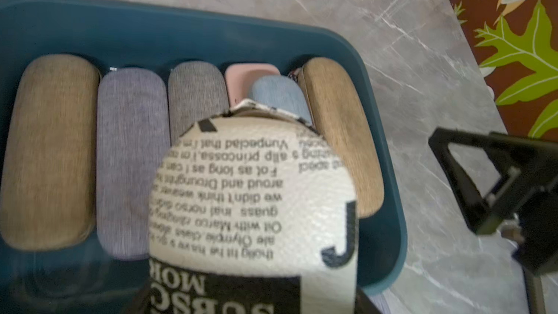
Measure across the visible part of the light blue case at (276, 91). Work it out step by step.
Real span ≈ 5.7 cm
Edges: (254, 82), (307, 104)
Span in pixels = √((307 − 254)² + (104 − 82)²) = 57 px
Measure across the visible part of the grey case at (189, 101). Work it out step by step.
Real span ≈ 5.8 cm
Edges: (168, 103), (228, 99)
Span in pixels = √((228 − 168)² + (103 − 99)²) = 60 px
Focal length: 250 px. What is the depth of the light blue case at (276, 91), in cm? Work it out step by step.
Distance from the camera = focal length × real span / span in pixels = 250 × 5.7 / 57 = 25.0 cm
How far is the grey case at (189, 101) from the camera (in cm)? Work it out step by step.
Distance from the camera = focal length × real span / span in pixels = 250 × 5.8 / 60 = 24.2 cm
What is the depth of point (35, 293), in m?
0.20
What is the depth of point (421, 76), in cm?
41.5
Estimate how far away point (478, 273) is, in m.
0.34
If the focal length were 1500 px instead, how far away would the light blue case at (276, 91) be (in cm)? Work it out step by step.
Distance from the camera = focal length × real span / span in pixels = 1500 × 5.7 / 57 = 150.0 cm
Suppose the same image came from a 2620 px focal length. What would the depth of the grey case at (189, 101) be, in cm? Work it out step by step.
Distance from the camera = focal length × real span / span in pixels = 2620 × 5.8 / 60 = 253.3 cm
